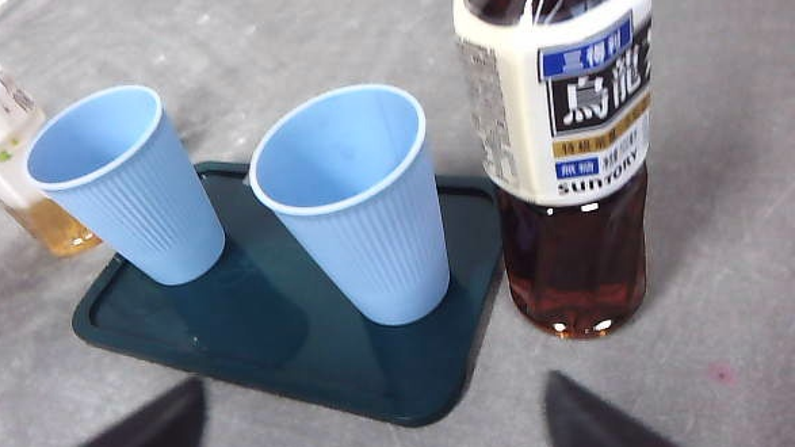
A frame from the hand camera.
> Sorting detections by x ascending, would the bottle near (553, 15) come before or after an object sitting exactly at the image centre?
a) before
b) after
b
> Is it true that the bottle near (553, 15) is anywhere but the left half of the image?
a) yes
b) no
a
